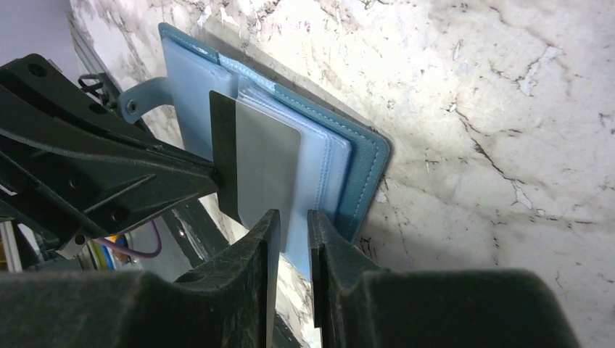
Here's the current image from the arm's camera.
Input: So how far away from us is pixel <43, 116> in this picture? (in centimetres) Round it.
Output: 16
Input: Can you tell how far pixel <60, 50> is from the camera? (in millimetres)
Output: 573
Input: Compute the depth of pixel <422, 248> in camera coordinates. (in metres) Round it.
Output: 0.12
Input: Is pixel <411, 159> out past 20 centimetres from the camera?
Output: no
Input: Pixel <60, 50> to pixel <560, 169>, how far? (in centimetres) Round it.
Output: 76
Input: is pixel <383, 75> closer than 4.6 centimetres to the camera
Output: no
